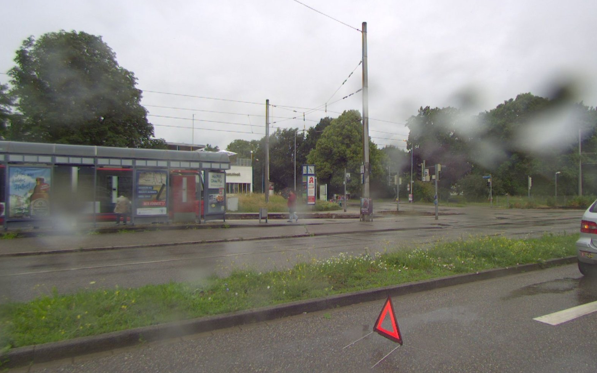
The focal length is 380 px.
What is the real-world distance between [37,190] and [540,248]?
15.5m

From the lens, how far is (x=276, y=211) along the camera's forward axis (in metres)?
27.5

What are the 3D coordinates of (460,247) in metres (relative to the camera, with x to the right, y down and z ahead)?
(3.33, 1.20, 7.60)

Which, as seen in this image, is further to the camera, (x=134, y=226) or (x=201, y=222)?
(x=201, y=222)

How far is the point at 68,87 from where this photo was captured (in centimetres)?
3970

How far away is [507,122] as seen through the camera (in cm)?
5792

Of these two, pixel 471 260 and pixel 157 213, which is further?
pixel 157 213

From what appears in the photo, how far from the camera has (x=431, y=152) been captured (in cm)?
6011

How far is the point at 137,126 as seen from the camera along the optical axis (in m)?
45.1

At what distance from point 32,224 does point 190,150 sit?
3831 cm

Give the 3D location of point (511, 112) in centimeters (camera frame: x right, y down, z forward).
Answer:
(3369, -1130, 5812)

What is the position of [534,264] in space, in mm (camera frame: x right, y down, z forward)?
(4639, 1465, 7212)

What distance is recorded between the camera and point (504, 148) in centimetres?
6170

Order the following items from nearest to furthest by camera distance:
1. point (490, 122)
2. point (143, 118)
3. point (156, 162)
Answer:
point (156, 162) → point (143, 118) → point (490, 122)

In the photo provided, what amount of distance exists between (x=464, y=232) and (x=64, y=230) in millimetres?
13154

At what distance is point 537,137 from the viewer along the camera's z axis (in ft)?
185

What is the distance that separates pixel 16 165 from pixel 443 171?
5382cm

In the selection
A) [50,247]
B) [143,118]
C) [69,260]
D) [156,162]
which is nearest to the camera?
[50,247]

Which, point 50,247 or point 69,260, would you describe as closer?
point 50,247

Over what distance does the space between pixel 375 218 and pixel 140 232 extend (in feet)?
38.7

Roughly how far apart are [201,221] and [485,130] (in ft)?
193

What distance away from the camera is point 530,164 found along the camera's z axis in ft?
183

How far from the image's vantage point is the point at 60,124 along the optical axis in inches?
1599
